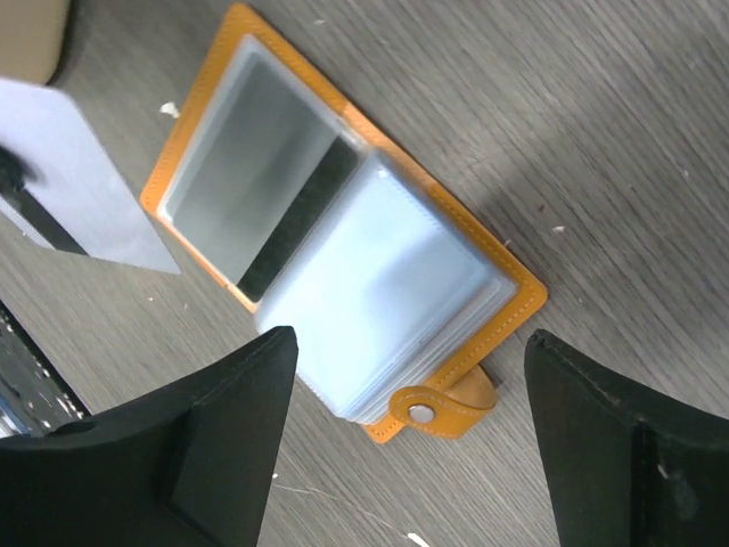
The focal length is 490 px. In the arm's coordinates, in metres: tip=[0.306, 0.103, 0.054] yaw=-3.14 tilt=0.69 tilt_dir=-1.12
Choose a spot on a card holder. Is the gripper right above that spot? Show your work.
Card holder: at (317, 221)
Spot straight below the gripper: (434, 310)
Error right in the image ≈ -0.050 m
Error up in the image ≈ 0.027 m
Image right, in the arm's axes = (cos(yaw), sin(yaw)) = (cos(-3.14), sin(-3.14)) = (-1.000, -0.002)
Image up, in the arm's axes = (-sin(yaw), cos(yaw)) = (0.002, -1.000)
Move = error right × image right + error up × image up = -0.050 × (-1.000, -0.002) + 0.027 × (0.002, -1.000) = (0.050, -0.027) m
Goal = tip + move = (0.306, 0.103) + (0.050, -0.027) = (0.356, 0.076) m
Length of the move = √(0.050² + (-0.027)²) = 0.057 m
Lined up (within 0.02 m)? 0.057 ≥ 0.02, so no
